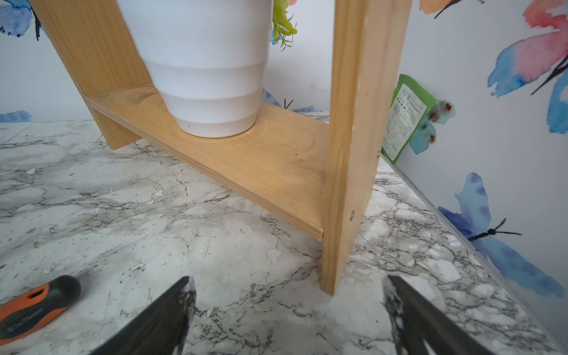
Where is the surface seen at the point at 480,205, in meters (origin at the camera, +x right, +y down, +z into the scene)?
(0.265, 0.036, 0.267)

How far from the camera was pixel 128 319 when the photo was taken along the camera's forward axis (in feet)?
0.49

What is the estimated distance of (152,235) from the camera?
202mm

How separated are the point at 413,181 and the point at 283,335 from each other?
337 mm

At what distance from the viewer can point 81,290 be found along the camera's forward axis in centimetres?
16.1

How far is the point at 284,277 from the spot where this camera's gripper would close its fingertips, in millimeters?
94

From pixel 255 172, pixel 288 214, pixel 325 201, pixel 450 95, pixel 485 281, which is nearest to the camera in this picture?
pixel 325 201

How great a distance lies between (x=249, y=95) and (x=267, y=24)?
0.185 ft

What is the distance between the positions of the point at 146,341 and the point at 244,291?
0.360 ft

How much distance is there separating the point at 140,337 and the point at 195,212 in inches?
6.70

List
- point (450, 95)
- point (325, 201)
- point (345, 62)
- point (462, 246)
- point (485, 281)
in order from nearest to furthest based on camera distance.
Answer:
point (345, 62)
point (325, 201)
point (485, 281)
point (462, 246)
point (450, 95)

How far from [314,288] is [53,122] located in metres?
0.48

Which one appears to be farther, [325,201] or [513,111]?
[513,111]

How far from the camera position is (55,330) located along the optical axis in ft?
0.47

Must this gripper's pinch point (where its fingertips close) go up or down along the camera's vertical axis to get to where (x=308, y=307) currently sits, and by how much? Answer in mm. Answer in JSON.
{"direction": "down", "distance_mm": 51}

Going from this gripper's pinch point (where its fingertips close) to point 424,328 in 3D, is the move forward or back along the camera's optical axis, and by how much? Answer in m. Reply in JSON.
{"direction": "back", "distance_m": 0.022}

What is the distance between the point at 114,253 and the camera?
0.610 feet

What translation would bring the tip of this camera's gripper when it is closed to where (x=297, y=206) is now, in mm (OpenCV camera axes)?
(9, -30, 49)

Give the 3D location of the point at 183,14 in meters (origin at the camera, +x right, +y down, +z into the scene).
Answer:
(-0.068, -0.101, 0.132)

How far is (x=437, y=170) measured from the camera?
320mm

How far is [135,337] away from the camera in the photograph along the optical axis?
0.212 ft

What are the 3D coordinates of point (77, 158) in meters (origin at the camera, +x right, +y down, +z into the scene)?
(-0.291, -0.024, 0.278)

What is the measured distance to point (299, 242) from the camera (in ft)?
0.69

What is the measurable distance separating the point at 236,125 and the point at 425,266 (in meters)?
0.23

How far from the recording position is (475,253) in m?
0.22

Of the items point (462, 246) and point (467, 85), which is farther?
point (467, 85)

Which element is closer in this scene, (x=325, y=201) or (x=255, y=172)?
(x=325, y=201)
